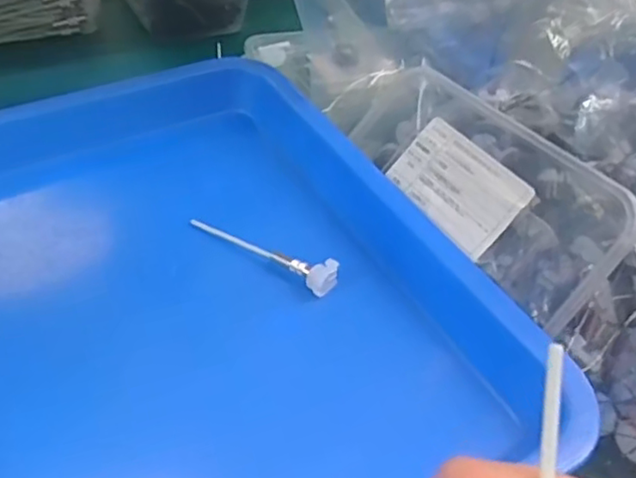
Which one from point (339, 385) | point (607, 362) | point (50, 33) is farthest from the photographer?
point (50, 33)

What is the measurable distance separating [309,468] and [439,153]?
18.3cm

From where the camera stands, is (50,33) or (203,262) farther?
(50,33)

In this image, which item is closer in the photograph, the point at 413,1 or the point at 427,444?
the point at 427,444

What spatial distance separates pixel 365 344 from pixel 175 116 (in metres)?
0.217

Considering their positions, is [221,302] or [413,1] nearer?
[221,302]

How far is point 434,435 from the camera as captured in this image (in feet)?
1.002

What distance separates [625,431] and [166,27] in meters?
0.466

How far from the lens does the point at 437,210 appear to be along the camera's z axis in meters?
0.347

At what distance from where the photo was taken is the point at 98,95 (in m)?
0.423

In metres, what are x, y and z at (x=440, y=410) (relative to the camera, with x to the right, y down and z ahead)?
(0.060, 0.083, 0.307)

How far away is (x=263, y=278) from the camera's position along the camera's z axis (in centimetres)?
34.0

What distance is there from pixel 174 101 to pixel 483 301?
0.254 m

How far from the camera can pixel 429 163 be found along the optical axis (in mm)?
358

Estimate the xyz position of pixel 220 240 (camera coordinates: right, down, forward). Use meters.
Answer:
(-0.055, 0.001, 0.353)

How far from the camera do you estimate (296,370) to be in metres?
0.329

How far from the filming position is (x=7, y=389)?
287 millimetres

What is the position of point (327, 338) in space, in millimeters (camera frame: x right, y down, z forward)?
(5, 52, 331)

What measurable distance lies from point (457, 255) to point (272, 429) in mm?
129

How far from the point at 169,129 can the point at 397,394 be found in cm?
24.4

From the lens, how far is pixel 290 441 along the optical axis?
319 millimetres

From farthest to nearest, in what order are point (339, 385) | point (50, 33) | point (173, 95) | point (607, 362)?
point (50, 33)
point (173, 95)
point (339, 385)
point (607, 362)

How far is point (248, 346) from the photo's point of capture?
331mm
